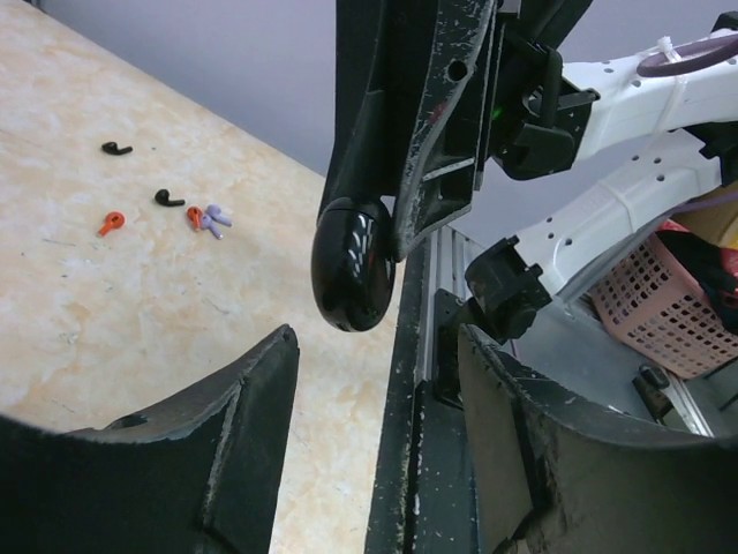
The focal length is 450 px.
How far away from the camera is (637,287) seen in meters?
0.82

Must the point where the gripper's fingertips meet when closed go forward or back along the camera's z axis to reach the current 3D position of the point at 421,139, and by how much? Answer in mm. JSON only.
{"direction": "forward", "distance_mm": 20}

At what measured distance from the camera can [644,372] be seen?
0.78m

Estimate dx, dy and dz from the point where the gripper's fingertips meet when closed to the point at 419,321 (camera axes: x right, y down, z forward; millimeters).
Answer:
(57, 38, 442)

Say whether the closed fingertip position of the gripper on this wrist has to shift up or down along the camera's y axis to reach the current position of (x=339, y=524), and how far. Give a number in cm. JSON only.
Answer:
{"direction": "down", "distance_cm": 16.9}

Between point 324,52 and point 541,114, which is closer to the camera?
point 541,114

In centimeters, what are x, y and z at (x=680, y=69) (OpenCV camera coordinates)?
(22.8, -15.4, 33.1)

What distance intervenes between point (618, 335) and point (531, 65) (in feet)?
2.32

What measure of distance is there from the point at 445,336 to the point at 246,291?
0.816 feet

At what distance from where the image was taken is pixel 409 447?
43.6cm

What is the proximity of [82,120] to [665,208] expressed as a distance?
0.64 m

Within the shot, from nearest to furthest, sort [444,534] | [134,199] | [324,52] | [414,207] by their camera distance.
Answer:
[414,207]
[444,534]
[134,199]
[324,52]

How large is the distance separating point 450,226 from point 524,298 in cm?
37.4

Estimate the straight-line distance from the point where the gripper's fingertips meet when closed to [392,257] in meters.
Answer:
0.03

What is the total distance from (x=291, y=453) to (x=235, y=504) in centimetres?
29.5

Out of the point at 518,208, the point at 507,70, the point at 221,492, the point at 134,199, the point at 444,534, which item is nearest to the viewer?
the point at 221,492

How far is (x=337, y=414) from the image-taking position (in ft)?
1.35

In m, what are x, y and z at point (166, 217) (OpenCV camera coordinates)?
(-0.220, -0.063, 0.474)

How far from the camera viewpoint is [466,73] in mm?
176

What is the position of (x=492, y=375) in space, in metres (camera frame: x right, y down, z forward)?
(0.026, 0.022, 0.100)

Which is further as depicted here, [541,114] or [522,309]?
[522,309]

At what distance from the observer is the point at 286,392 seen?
0.13m

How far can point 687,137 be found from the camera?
16.64 inches

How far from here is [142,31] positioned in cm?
69.8

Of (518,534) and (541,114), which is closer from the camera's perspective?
(518,534)

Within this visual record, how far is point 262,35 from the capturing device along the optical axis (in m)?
0.68

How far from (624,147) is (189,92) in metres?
0.71
